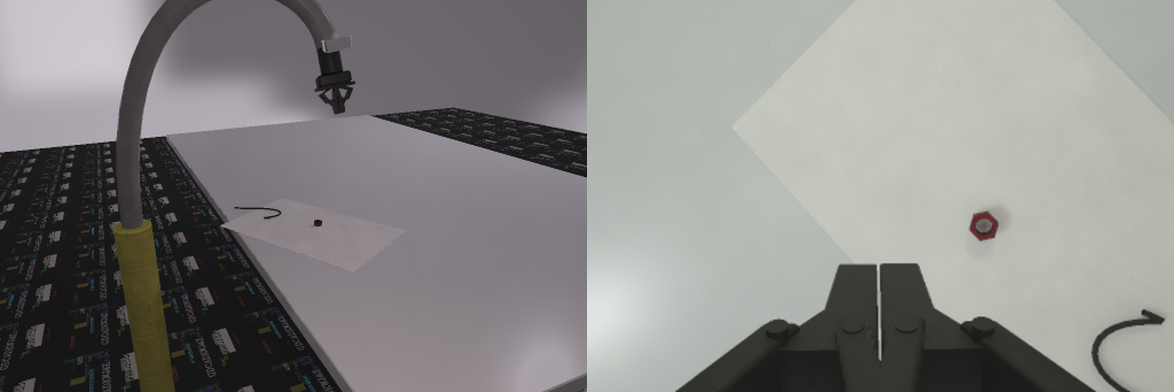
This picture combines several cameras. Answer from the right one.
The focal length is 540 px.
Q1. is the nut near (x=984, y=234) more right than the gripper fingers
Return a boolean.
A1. True

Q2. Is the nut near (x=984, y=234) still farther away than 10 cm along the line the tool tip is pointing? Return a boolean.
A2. True

